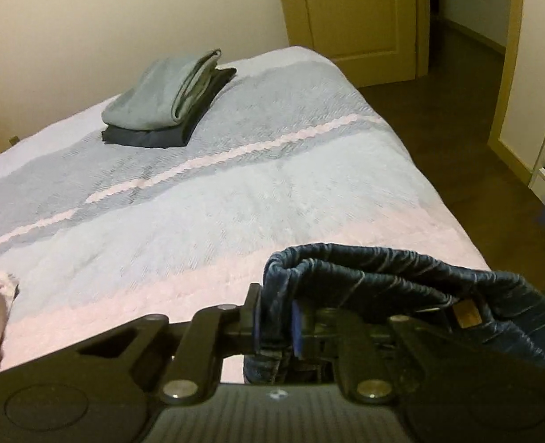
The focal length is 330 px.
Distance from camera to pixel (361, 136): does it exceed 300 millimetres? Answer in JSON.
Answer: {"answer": true}
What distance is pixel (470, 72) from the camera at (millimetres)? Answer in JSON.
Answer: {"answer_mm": 1868}
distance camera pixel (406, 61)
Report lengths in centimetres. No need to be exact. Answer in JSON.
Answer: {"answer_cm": 174}
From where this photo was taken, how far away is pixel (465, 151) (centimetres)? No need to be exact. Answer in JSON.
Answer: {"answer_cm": 136}
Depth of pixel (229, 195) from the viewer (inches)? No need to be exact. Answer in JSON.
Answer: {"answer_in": 21}
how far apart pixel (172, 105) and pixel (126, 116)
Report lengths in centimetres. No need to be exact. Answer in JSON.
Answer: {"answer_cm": 16}
